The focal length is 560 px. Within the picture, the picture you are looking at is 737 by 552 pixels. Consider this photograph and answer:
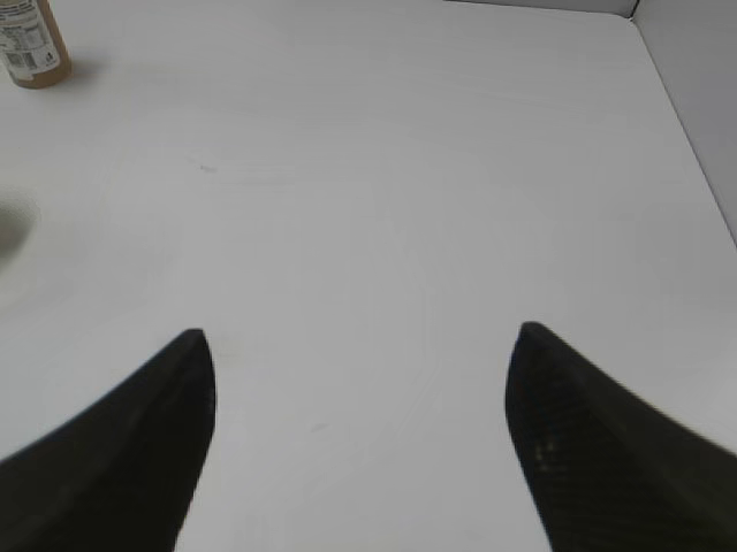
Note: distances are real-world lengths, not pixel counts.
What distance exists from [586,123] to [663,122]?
71 millimetres

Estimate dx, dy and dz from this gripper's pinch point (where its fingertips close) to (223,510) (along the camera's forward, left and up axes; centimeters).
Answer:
(17.0, 7.4, -10.5)

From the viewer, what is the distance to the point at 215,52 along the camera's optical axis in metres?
0.530

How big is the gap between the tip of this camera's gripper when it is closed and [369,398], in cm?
21.9

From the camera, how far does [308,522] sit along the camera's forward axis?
0.951ft

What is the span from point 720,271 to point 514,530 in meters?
0.245

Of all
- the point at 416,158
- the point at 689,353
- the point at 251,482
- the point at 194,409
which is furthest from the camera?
the point at 416,158

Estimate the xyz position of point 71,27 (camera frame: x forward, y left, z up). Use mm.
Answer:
(540, 284, 217)

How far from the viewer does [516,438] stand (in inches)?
4.62

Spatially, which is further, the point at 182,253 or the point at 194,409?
the point at 182,253

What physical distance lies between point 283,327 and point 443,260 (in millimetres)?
121

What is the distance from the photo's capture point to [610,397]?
9.0 cm

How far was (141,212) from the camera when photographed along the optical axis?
0.408 m

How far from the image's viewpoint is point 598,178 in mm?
457

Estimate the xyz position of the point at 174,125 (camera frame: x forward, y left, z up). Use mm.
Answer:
(466, 161, 106)

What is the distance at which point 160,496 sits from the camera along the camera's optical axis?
3.61 inches

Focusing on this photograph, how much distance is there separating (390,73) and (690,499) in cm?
50.5

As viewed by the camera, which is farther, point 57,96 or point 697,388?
point 57,96

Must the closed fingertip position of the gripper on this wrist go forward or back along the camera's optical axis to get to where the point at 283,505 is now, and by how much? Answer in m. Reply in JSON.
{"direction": "forward", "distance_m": 0.173}

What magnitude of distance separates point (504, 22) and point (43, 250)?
1.579 ft

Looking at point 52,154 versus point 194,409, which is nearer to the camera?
point 194,409

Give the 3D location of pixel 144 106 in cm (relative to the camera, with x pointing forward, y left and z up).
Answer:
(47.7, 19.0, 12.5)

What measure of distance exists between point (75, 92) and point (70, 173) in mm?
98

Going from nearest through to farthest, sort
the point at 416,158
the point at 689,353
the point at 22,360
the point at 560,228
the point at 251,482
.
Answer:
1. the point at 251,482
2. the point at 22,360
3. the point at 689,353
4. the point at 560,228
5. the point at 416,158

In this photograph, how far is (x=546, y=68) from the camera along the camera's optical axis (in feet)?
1.796

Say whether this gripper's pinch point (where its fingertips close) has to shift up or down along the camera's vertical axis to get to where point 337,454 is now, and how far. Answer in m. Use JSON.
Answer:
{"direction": "down", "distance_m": 0.084}

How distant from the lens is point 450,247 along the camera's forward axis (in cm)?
40.5
